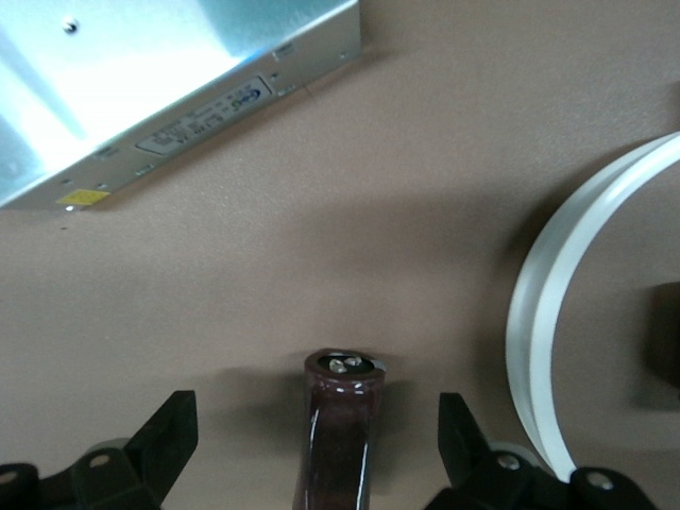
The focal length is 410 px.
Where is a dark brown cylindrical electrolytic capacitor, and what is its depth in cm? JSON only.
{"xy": [345, 379], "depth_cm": 14.1}
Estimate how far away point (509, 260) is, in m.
0.159
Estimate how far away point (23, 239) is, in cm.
16.9
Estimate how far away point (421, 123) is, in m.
0.156
